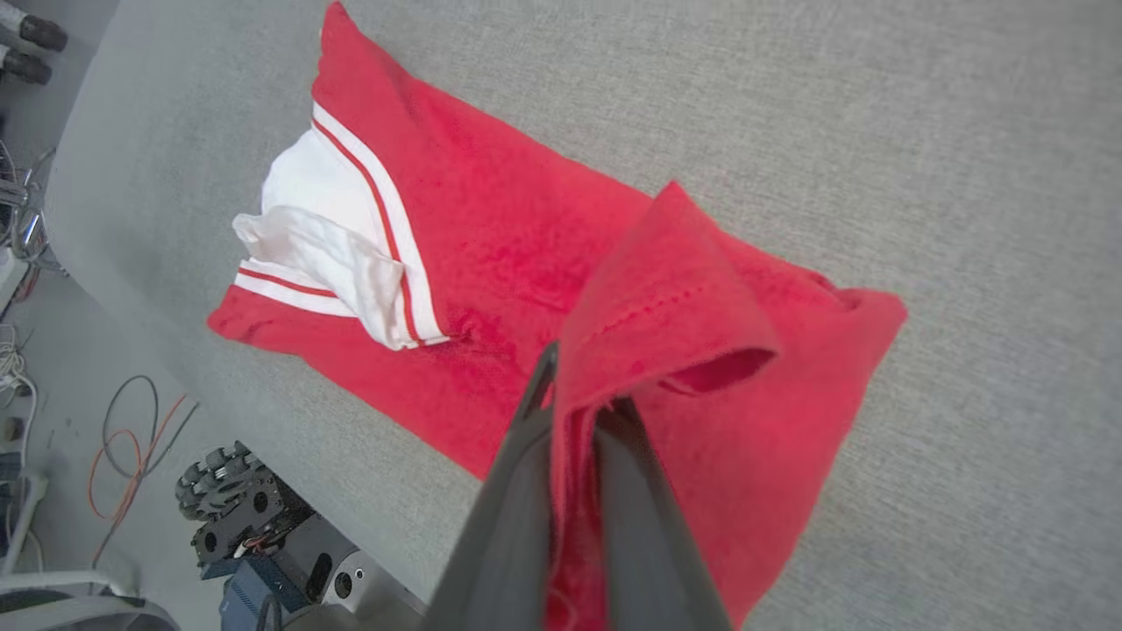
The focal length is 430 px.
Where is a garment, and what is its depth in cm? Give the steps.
Position in the image: (450, 248)
Edges: (259, 215), (812, 506)
Span in pixels = sqrt((812 - 259)^2 + (506 - 215)^2) = 625 px
Real span: about 27.5 cm
Distance from the camera = focal length * real span / span in pixels = 430 * 27.5 / 625 = 18.9 cm
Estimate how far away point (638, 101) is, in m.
0.190
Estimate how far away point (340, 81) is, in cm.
22.4
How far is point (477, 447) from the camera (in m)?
0.197
